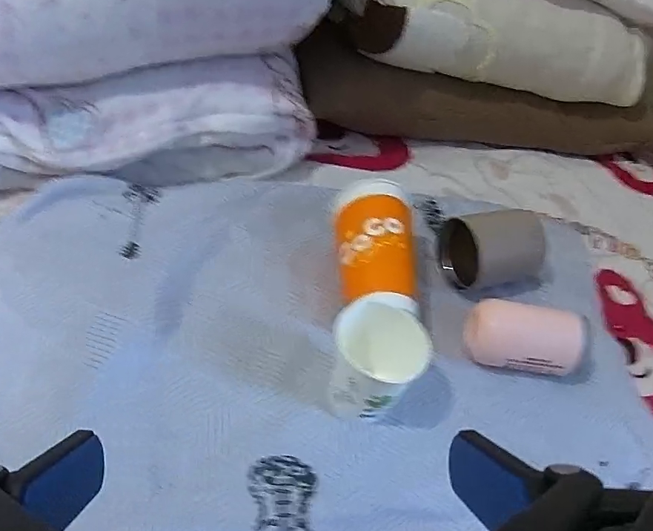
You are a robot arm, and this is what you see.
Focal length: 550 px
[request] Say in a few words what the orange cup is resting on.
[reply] The light blue cloth
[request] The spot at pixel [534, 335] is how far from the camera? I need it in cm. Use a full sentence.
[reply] The spot at pixel [534, 335] has a depth from the camera of 45.5 cm.
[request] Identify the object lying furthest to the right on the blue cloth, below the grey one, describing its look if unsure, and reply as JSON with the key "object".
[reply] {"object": "pale pink cylindrical container"}
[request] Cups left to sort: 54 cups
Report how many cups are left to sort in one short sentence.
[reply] There are 54 cups left to sort.
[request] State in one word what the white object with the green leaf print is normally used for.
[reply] Drinking
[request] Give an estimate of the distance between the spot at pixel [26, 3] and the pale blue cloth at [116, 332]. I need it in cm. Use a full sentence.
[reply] In the real scene, the spot at pixel [26, 3] and the pale blue cloth at [116, 332] are separated by 32.2 cm, point to point.
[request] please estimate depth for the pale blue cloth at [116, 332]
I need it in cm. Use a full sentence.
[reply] The pale blue cloth at [116, 332] appears at a camera distance of 43.1 cm.
